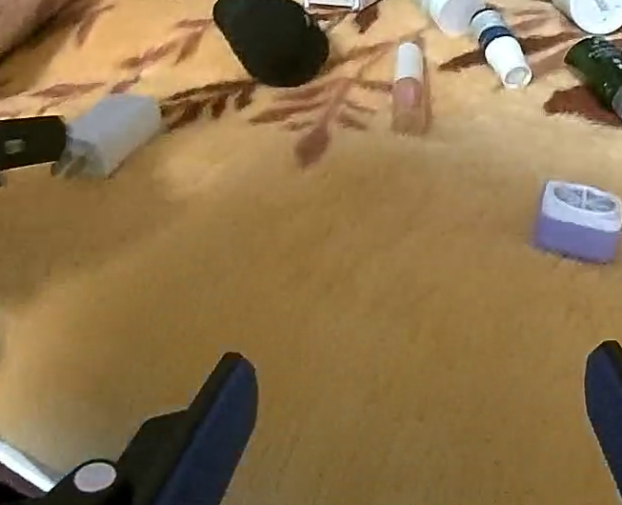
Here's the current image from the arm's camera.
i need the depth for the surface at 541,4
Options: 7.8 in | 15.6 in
15.6 in
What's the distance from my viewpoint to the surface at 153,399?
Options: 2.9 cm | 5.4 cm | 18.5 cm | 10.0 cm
18.5 cm
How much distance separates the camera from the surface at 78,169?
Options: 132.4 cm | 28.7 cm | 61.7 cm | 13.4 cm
28.7 cm
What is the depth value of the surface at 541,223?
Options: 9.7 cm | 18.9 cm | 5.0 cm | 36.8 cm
18.9 cm
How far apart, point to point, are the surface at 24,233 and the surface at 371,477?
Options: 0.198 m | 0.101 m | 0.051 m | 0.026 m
0.198 m
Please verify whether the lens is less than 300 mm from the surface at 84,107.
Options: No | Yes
No
